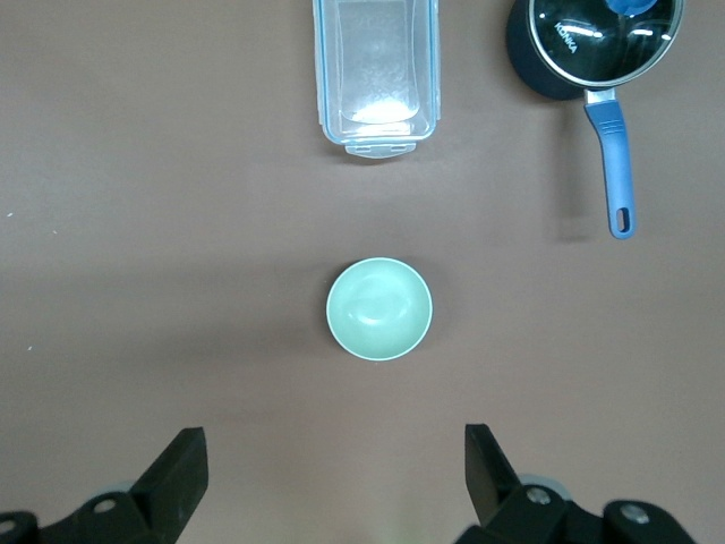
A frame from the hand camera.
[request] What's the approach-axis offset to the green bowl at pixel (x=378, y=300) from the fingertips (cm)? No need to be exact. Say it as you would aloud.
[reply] forty-four centimetres
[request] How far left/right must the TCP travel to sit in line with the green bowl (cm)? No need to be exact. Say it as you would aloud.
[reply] three centimetres to the right
